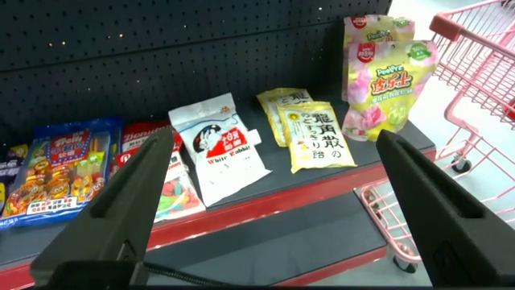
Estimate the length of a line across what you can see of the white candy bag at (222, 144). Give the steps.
Actual size ≈ 14.5 cm
Edge pixels: (191, 157), (256, 131)
Size in pixels = √((256 - 191)² + (157 - 131)²) = 70 px
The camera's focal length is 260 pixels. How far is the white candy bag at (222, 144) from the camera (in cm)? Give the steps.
Depth = focal length · actual size / size in pixels = 260 · 14.5 / 70 = 53.9 cm
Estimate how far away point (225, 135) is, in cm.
52.9
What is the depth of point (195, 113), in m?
0.56
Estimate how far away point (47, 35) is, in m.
0.46
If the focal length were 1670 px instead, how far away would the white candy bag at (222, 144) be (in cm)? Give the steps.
Depth = focal length · actual size / size in pixels = 1670 · 14.5 / 70 = 345.9 cm
